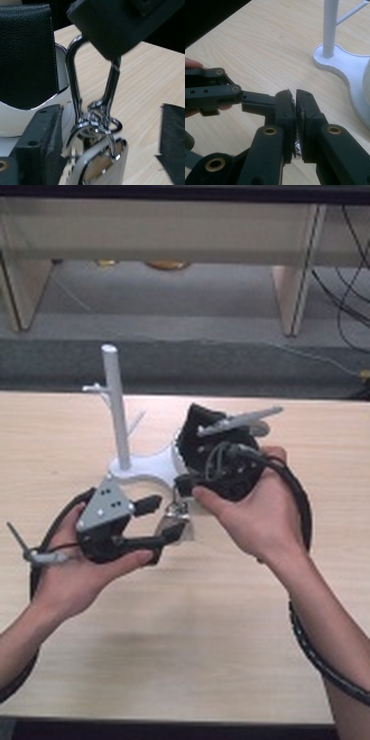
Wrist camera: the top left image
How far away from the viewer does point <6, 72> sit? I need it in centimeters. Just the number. 24.7
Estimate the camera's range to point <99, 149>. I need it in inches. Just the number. 3.7
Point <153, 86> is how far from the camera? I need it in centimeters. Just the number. 38.5
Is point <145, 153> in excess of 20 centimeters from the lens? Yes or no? Yes
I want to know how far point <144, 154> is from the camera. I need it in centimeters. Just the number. 27.1
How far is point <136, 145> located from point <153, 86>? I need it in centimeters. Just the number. 13.2
